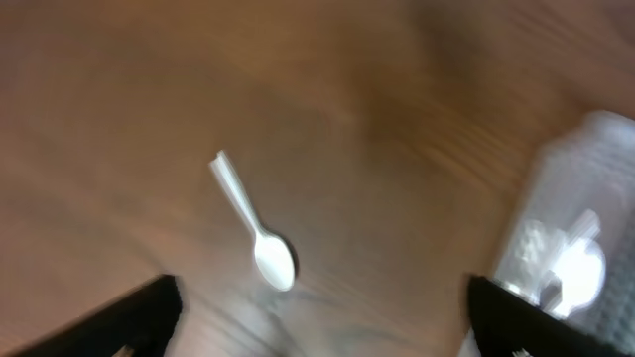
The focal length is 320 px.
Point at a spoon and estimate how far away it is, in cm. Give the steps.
Position in the image: (272, 253)
Opposite edges: (220, 152), (288, 289)
Span in the image = √((288 − 220)² + (289 − 152)²) = 153 px
True span ≈ 17.3 cm
Distance = focal length × true span ÷ span in the image = 320 × 17.3 ÷ 153 = 36.2 cm
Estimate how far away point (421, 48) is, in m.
0.374
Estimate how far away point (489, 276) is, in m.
0.347
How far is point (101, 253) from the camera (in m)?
0.369
